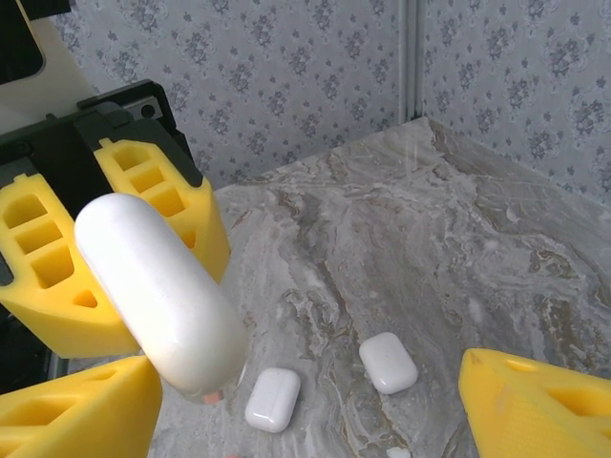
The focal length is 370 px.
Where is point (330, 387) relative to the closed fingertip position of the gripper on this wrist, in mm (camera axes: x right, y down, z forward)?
(23, 123, 278)

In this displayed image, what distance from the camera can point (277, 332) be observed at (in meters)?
0.431

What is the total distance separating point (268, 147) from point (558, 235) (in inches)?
20.64

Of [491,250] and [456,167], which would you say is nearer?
[491,250]

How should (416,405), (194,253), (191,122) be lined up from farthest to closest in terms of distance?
(191,122)
(416,405)
(194,253)

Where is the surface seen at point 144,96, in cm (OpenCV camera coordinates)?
(-7.1, -5.8, 16.1)

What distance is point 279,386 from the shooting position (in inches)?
14.08

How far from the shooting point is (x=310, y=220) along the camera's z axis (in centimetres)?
57.9

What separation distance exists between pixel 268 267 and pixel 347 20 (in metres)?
0.489

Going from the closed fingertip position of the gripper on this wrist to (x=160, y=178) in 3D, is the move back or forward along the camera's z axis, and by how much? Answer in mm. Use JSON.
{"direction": "forward", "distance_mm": 36}

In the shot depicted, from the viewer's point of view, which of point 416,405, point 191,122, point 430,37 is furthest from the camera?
point 430,37

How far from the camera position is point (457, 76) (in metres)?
0.689

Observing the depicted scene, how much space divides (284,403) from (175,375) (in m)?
0.296

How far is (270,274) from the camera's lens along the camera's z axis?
505 millimetres

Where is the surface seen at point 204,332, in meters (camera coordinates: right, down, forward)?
(-0.022, 0.023, 0.081)

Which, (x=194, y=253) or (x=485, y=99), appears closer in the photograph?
(x=194, y=253)

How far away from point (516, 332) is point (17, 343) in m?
0.557

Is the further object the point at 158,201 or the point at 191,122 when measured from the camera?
the point at 191,122

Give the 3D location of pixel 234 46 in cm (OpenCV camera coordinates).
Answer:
(-12.4, -31.4, 63.4)

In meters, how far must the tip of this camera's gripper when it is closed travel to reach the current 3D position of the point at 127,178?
0.085

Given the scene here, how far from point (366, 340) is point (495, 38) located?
1.693ft

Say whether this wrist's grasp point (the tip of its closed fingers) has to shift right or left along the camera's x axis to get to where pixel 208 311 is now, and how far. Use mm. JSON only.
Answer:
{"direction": "left", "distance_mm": 23}

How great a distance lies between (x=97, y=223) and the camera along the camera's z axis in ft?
0.297

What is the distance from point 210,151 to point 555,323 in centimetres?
61.0

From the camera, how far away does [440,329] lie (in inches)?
15.75

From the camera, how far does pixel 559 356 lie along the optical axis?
357 mm

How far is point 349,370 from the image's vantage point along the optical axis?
381 millimetres
